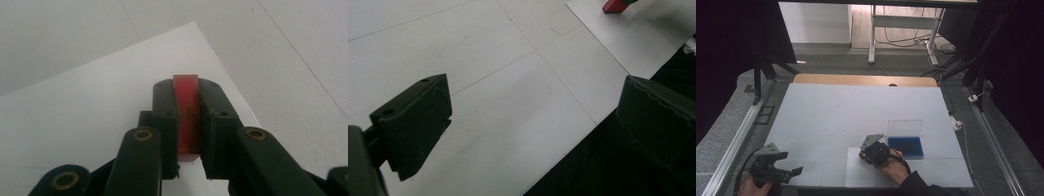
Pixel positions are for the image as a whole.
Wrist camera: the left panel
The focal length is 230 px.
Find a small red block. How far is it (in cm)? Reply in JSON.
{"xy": [186, 113], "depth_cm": 9.5}
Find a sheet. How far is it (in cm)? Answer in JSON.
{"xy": [72, 118], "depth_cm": 13.0}
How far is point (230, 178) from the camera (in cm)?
7.7
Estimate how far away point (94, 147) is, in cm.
12.5
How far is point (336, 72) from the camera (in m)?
0.15
